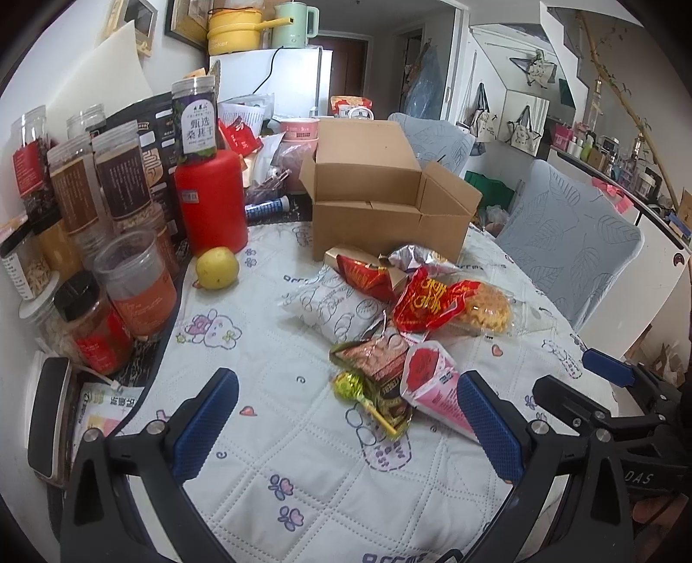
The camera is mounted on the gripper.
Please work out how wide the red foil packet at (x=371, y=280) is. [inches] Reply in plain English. A grasp on the red foil packet at (x=371, y=280) requires a jaw opening of about 1.2 inches.
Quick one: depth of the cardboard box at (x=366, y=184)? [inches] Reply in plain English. Looking through the camera, the cardboard box at (x=366, y=184) is about 21.1 inches away.
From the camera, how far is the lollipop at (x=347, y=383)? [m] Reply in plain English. Along the camera's viewing axis, the lollipop at (x=347, y=383) is 0.221 meters out.
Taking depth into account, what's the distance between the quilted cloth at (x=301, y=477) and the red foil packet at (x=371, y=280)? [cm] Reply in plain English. The Euclidean distance from the quilted cloth at (x=301, y=477) to the red foil packet at (x=371, y=280) measures 19.6 centimeters.
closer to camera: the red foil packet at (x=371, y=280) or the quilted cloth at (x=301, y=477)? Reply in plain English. Comparing how far the red foil packet at (x=371, y=280) and the quilted cloth at (x=301, y=477) are from the camera, the nearer is the quilted cloth.
